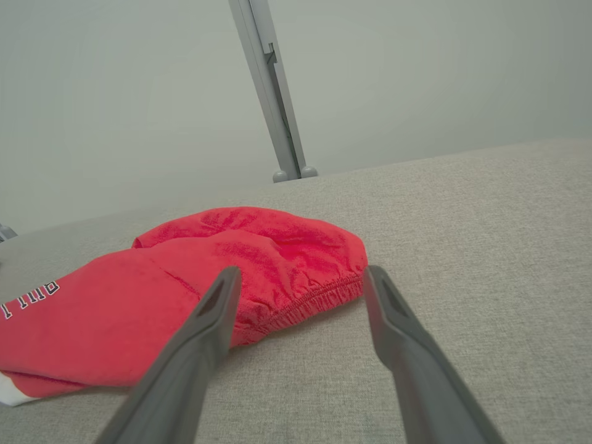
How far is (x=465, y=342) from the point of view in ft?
0.584

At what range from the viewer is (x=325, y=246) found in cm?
22.7

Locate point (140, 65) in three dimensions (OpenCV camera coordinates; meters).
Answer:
(-0.325, -0.325, 0.655)

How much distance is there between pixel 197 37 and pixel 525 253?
2.157ft

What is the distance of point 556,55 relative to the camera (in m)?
0.554

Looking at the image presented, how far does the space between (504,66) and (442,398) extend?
0.710 metres

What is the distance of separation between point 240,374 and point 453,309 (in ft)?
0.485

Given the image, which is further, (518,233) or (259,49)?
(259,49)

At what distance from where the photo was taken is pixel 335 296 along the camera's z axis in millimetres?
203

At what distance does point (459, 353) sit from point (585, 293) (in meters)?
0.096

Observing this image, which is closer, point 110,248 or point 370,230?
point 370,230

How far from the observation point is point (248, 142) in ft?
2.393

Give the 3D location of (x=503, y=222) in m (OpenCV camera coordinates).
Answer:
(0.177, 0.000, 0.257)

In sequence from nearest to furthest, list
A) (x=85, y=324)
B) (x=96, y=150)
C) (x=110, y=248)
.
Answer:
(x=85, y=324)
(x=110, y=248)
(x=96, y=150)

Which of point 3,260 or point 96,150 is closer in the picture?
point 3,260

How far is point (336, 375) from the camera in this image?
178mm

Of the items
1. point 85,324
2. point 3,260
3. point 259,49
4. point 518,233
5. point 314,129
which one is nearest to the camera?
point 85,324

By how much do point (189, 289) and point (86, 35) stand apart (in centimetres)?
69.5

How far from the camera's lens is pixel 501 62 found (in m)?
0.574

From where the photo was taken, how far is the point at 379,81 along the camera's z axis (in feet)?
2.038

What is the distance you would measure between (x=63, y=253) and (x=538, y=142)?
0.634 m

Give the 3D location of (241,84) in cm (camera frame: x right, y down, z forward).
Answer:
(-11.4, -28.5, 65.8)

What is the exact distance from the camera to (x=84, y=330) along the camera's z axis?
0.210 metres
